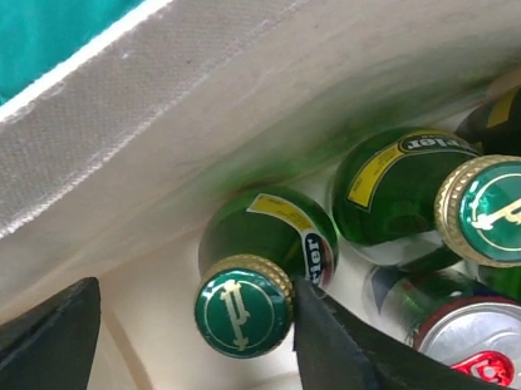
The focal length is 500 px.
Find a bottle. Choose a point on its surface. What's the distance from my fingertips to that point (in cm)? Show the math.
Where the fingertips would meet: at (193, 289), depth ≈ 14.9 cm
Bottle: at (421, 202), depth ≈ 16.4 cm
Ahead = object depth − fingertip depth = 16.4 − 14.9 = 1.5 cm
Right of the fingertips ≈ 7.5 cm
Down from the fingertips ≈ -2.7 cm
Total distance = √(ahead² + right² + down²) = √(1.5² + 7.5² + (-2.7)²) = 8.1 cm
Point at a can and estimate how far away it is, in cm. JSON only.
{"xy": [457, 321], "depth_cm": 17.6}
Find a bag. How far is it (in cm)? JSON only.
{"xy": [311, 39], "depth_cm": 9.6}
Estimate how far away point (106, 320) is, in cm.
32.4
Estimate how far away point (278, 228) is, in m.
0.181
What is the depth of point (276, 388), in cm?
30.8
